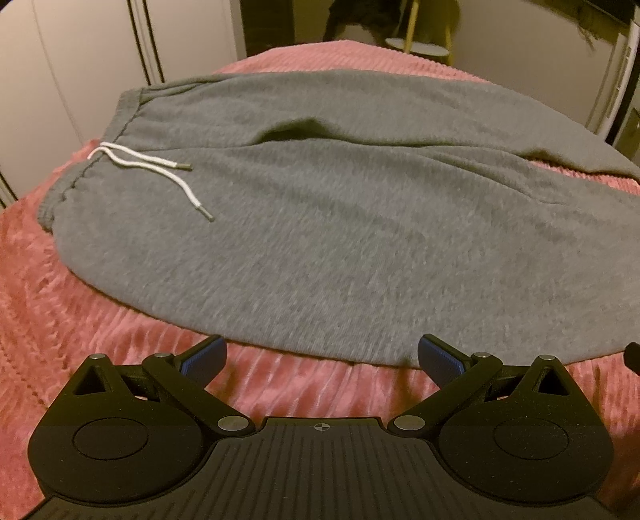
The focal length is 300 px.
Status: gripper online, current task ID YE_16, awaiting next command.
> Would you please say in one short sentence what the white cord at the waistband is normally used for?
It is used to tighten the waistband so the garment stays up.
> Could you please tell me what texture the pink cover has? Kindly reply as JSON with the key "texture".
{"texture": "ribbed"}
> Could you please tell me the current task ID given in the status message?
The task ID is YE_16.
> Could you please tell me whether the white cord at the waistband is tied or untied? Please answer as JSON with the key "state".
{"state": "untied"}
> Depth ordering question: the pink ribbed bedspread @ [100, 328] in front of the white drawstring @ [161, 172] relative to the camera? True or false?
True.
